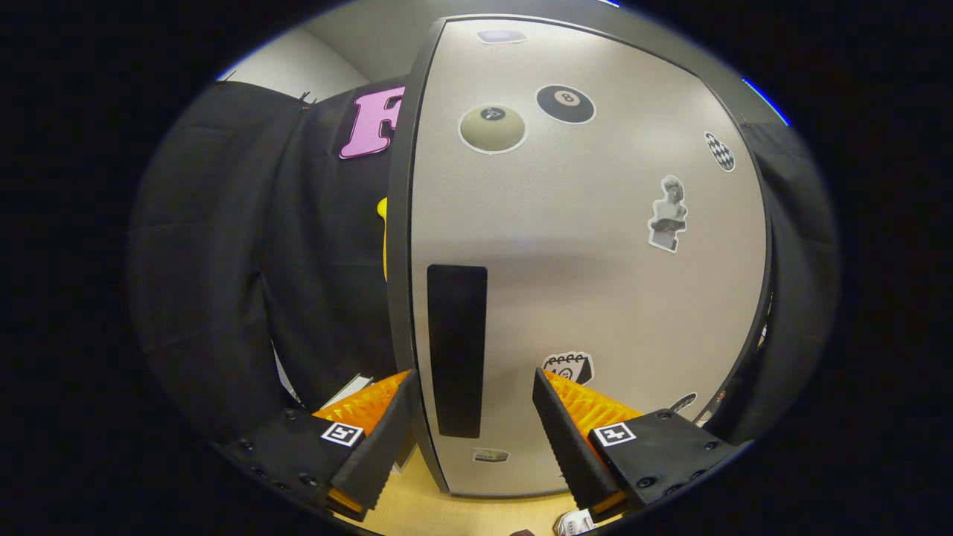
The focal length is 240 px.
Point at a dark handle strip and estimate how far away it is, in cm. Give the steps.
Position in the image: (456, 350)
Edges: (429, 351), (484, 351)
Size in pixels = 484 - 429 = 55 px
Physical size ≈ 3.9 cm
Distance from the camera = focal length * physical size / size in pixels = 240 * 3.9 / 55 = 17.0 cm
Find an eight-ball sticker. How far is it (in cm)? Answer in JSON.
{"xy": [566, 103], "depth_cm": 12.6}
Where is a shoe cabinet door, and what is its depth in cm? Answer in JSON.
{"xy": [595, 298], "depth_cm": 15.2}
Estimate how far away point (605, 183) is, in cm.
13.7
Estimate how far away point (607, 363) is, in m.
0.161
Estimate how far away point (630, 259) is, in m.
0.145
